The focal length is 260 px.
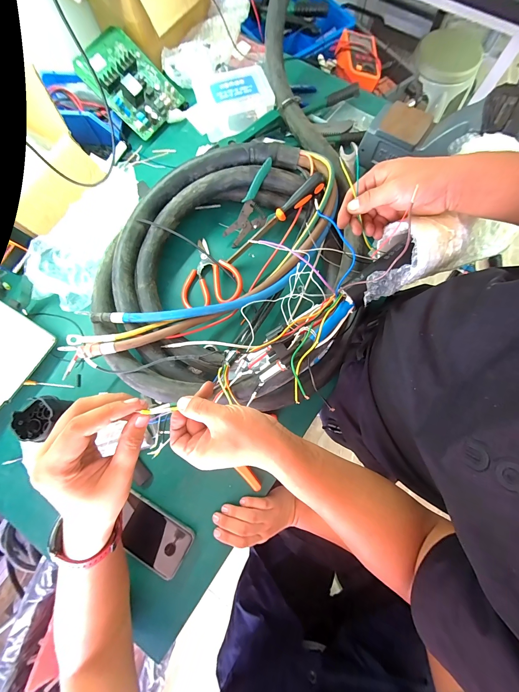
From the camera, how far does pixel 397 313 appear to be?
0.346 metres

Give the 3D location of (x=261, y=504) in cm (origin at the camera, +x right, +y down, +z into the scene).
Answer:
(0.4, 27.2, 44.9)

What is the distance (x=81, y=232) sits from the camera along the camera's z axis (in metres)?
0.565

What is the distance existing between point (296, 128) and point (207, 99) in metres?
0.229

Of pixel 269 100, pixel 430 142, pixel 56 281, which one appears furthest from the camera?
pixel 269 100

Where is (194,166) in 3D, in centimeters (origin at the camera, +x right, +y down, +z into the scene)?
(-13.0, -35.7, 52.1)

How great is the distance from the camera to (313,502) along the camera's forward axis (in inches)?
10.67

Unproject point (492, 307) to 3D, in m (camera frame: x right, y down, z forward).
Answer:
(0.203, -0.034, 0.228)

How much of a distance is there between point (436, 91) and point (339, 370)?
1629 mm

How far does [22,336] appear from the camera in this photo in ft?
1.718

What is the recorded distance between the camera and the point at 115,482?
0.816ft

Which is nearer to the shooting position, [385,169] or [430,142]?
[385,169]

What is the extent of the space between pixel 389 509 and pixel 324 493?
0.069 m

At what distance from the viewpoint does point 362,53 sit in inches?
29.88

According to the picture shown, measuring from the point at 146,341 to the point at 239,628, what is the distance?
71.4 centimetres

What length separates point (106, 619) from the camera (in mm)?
334

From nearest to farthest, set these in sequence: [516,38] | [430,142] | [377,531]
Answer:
1. [377,531]
2. [430,142]
3. [516,38]

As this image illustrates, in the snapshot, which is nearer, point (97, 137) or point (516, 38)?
point (97, 137)

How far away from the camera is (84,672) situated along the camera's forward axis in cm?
32.9

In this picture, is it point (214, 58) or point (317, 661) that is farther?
point (214, 58)

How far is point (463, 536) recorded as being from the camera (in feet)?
0.574

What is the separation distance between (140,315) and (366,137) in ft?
1.760

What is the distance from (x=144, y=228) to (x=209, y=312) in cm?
22.9
